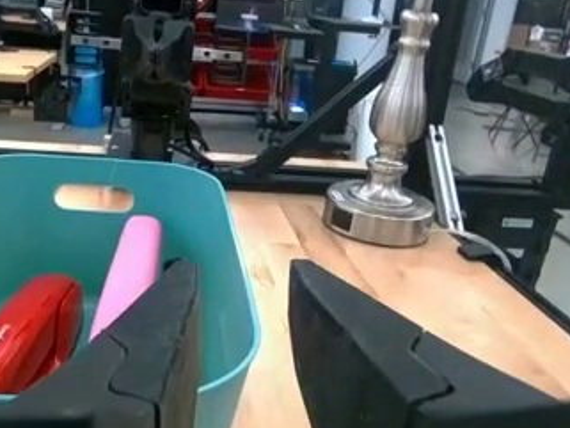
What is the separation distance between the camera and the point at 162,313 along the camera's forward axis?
80 mm

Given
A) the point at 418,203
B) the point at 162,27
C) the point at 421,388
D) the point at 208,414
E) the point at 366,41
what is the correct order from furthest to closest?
the point at 366,41 → the point at 418,203 → the point at 162,27 → the point at 208,414 → the point at 421,388

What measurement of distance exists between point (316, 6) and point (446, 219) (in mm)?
4317

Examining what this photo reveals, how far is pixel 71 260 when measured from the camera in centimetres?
43.1

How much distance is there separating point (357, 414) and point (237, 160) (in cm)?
83.3

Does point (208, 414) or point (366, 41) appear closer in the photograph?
point (208, 414)

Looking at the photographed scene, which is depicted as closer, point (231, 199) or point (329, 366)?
point (329, 366)

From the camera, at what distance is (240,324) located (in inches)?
10.60

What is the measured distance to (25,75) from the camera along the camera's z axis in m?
1.88

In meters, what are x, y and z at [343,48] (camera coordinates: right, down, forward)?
(0.434, -1.280, 4.517)

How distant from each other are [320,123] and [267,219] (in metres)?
0.16

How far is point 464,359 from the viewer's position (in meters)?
0.07

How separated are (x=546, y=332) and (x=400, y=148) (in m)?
0.24

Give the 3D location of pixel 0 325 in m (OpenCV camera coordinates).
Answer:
(-0.160, 0.064, 0.306)

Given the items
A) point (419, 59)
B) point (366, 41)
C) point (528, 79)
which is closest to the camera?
point (419, 59)

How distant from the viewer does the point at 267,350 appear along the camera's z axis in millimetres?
448

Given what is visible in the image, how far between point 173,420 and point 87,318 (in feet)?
1.28

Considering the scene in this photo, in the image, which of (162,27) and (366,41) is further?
(366,41)

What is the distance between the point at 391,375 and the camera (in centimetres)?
6.8

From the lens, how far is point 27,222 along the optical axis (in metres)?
0.41

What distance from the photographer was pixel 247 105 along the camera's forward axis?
5002 millimetres

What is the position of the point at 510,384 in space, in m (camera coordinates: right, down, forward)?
(0.024, 0.019, 0.068)

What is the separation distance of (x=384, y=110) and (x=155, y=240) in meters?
0.36
